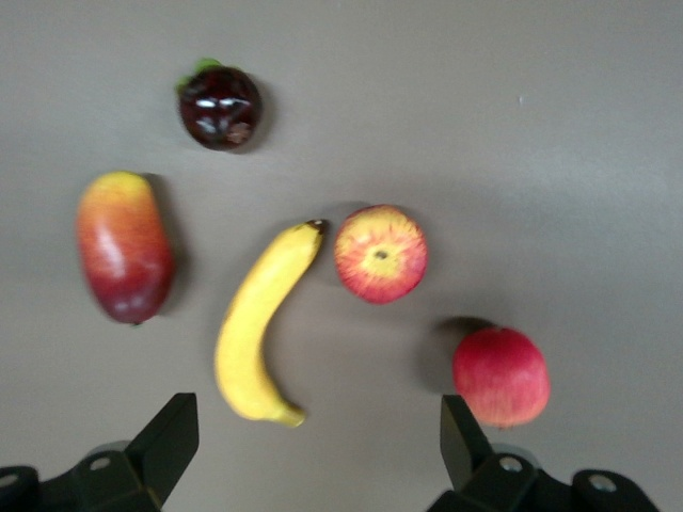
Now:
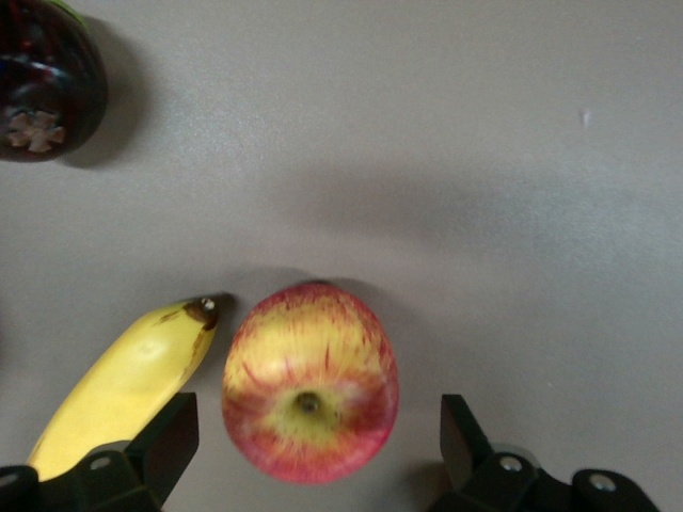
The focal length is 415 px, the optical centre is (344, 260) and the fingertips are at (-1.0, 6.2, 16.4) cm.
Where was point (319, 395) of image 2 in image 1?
[387, 251]
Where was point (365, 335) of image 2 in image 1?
[408, 219]
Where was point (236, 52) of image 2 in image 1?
[322, 84]
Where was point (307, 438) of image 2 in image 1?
[383, 274]
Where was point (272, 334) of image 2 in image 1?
[362, 221]
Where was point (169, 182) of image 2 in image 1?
[288, 157]
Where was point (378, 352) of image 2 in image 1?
[415, 227]
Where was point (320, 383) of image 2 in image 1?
[388, 241]
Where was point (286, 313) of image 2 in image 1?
[367, 213]
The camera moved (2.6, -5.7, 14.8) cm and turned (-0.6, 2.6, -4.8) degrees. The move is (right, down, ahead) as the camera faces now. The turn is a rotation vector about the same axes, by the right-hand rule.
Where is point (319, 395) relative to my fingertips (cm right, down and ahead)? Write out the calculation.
Same point in image 1: (387, 251)
Lens distortion: small
With the camera's turn undone = (387, 251) rotated by (0.6, -2.6, 4.8) degrees = (369, 250)
Shift in y = 250 - 395 = -145 px
Pixels from centre = 250 - 260 = -10 px
Depth = (focal length * move down - pixels from centre * move ahead) / shift = (415 * (-5.7) - (-10) * 14.8) / (-145) = (-2365.5 - (-148)) / (-145) = -2217.5 / (-145) = 15.3 cm
Right of the camera = (x - centre x) * depth / focal length = (319 - 344) * 15.3 / 415 = -0.9 cm
Down from the camera = (y - centre y) * depth / focal length = (395 - 260) * 15.3 / 415 = 5.0 cm
From the fingertips = (right, down, depth) - fingertips = (-0.9, 5.0, 15.3) - (-1.0, 6.2, 16.4) = (0.1, -1.2, -1.1) cm
Is that point where the fingertips would close? maybe
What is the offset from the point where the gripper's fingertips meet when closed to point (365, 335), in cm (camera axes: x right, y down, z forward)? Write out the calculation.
Same point in image 1: (408, 219)
Lens distortion: small
With the camera's turn undone = (408, 219) rotated by (0.6, -2.6, 4.8) degrees = (392, 220)
Shift in y = 220 - 335 = -115 px
Pixels from centre = 220 - 260 = -40 px
Depth = (focal length * move down - pixels from centre * move ahead) / shift = (415 * (-5.7) - (-40) * 14.8) / (-115) = (-2365.5 - (-592)) / (-115) = -1773.5 / (-115) = 15.4 cm
Right of the camera = (x - centre x) * depth / focal length = (365 - 344) * 15.4 / 415 = 0.8 cm
Down from the camera = (y - centre y) * depth / focal length = (335 - 260) * 15.4 / 415 = 2.8 cm
From the fingertips = (right, down, depth) - fingertips = (0.8, 2.8, 15.4) - (-1.0, 6.2, 16.4) = (1.8, -3.4, -1.0) cm
Is that point where the fingertips would close? no
